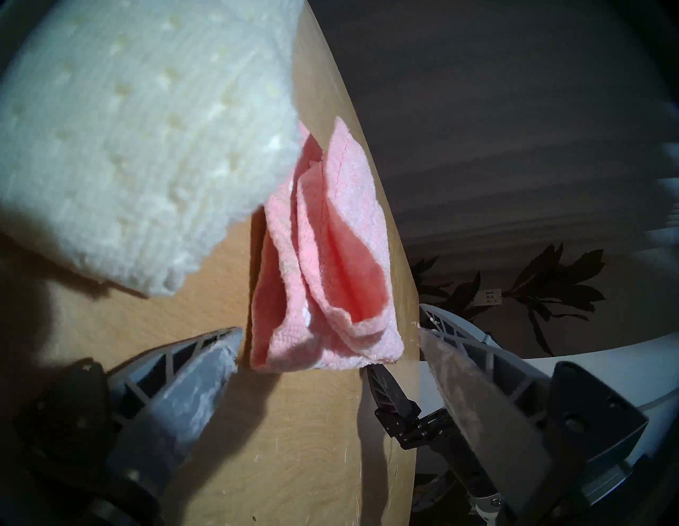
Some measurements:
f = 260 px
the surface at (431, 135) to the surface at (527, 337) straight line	40 in.
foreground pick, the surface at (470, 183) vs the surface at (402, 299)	The surface at (402, 299).
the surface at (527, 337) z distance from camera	43 in.
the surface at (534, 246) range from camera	48 in.
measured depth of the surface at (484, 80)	27 in.
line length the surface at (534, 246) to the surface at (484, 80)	35 in.
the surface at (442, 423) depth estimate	8 in.
